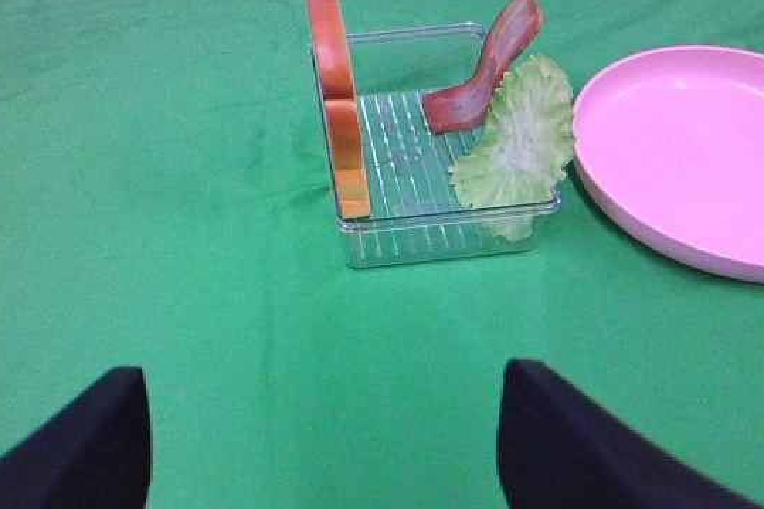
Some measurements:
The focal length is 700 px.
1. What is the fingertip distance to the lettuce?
36.1 centimetres
